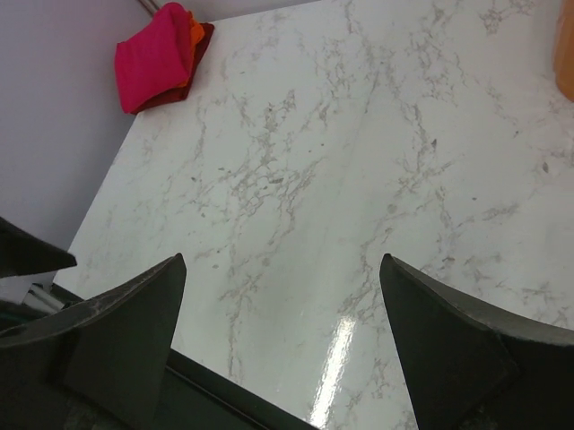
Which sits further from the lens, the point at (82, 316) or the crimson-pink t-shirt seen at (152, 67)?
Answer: the crimson-pink t-shirt seen at (152, 67)
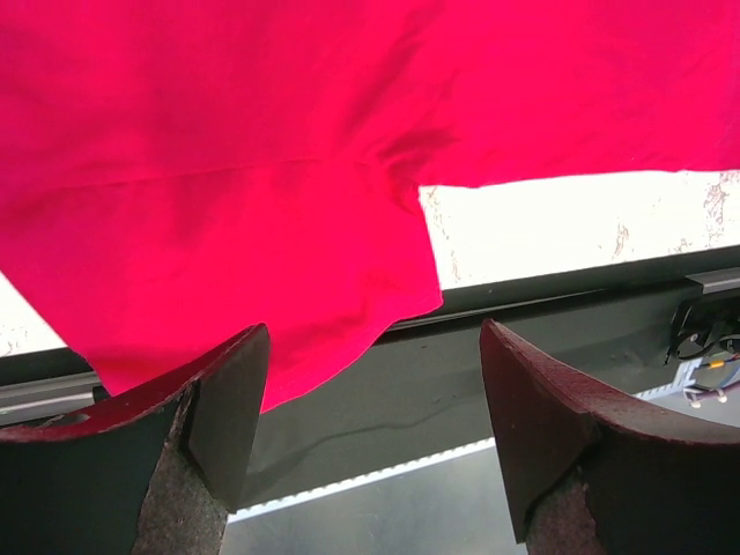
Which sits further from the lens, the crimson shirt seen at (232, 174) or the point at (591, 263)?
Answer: the point at (591, 263)
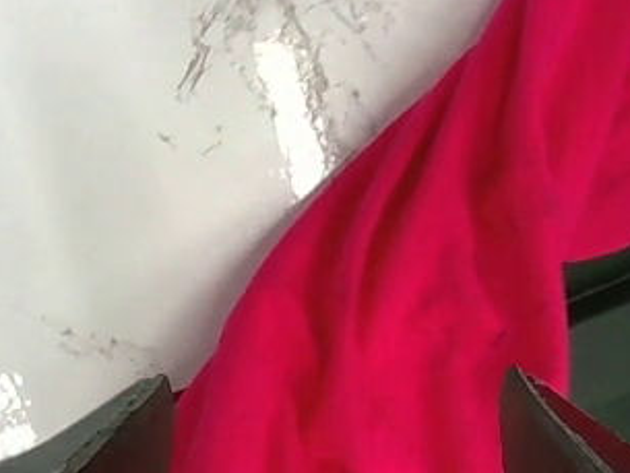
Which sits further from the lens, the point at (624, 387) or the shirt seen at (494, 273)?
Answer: the point at (624, 387)
